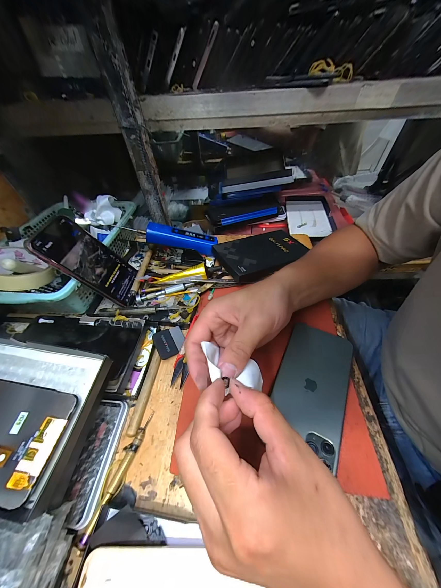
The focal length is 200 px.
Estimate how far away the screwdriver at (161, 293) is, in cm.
33.1
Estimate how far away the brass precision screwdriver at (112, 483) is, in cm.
19.6
